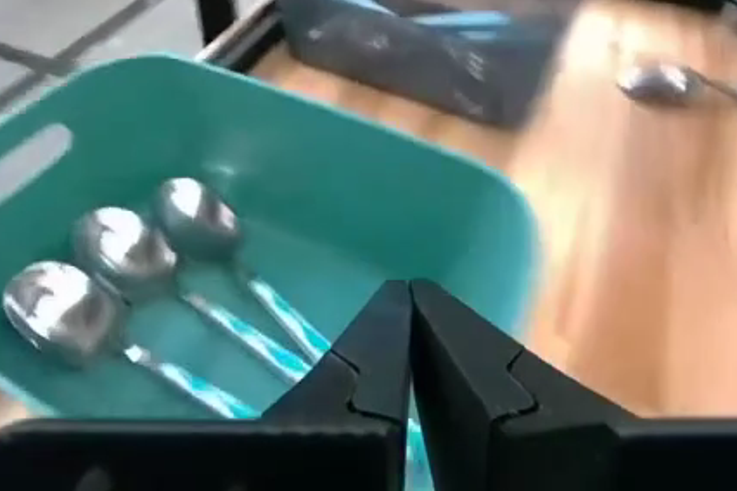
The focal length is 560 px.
Question: A hand reaching in from which edge of the photo is more likely to knock the spoon located at [64, 313], right or left?
Answer: left

Question: If someone blew on the spoon located at [64, 313] from the side facing away from the middle of the photo, which way would it drift in the image, right or left?
Answer: right

